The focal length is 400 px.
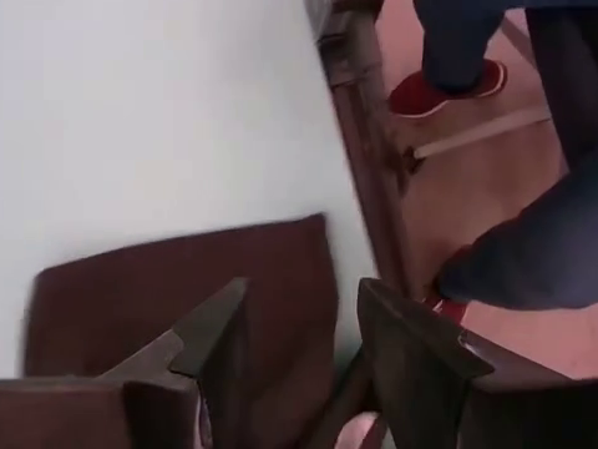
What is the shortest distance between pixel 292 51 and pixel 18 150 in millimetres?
142

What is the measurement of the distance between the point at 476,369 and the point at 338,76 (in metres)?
0.168

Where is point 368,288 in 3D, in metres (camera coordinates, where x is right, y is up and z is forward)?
(0.017, -0.016, 0.100)

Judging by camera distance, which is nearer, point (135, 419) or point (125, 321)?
point (135, 419)

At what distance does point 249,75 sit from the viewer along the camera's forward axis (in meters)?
0.187

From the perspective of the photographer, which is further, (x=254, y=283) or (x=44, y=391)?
(x=254, y=283)

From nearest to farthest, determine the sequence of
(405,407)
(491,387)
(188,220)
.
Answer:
(491,387) < (405,407) < (188,220)

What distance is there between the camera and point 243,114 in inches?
7.33

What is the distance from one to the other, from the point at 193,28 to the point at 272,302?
135mm

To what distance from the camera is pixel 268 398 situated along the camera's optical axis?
19.0cm

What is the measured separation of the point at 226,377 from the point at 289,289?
116 mm

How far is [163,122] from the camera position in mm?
187

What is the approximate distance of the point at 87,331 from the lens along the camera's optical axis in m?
0.192

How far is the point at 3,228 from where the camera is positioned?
0.188 meters

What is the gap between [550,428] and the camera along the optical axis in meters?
0.046

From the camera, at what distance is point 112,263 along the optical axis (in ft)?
0.629

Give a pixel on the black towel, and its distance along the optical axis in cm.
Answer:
(177, 299), 19.2 cm

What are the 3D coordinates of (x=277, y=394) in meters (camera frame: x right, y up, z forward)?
(-0.011, -0.081, 0.190)
